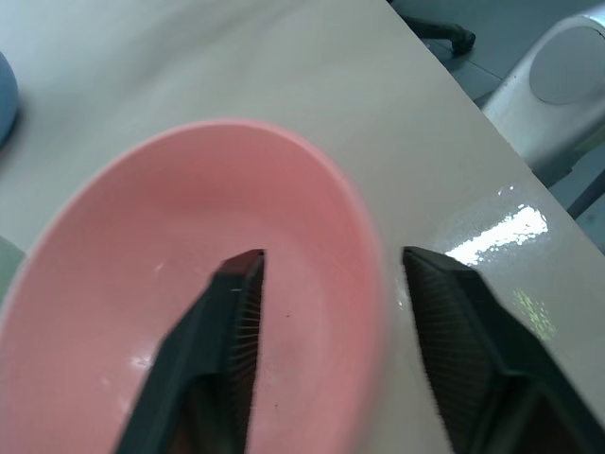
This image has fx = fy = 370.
Estimate the camera's range to pixel [261, 265]. (Unit: inches) The depth is 3.6 inches.
So how far away from us is pixel [475, 192] in this picture, in inches? 5.9 inches from the camera.
What's the camera depth reading for pixel [524, 236], in inches? Somewhere near 5.4 inches.
Please give distance of pixel [475, 192] from pixel [233, 32]. (Unit: inches) The distance is about 7.3 inches.
How far off is pixel [513, 189] from whoever took this picture, in inches? The camera is 5.7 inches from pixel [513, 189].
Which of pixel [220, 305] and pixel [233, 32] is at the front, depth-wise? Looks like pixel [220, 305].
Measure how far pixel [220, 305] and pixel [261, 265] are from each other. (Unit: inches) approx 0.9 inches
What's the z-distance of pixel [248, 43] from the camera, in inches? I'd say 9.1 inches.
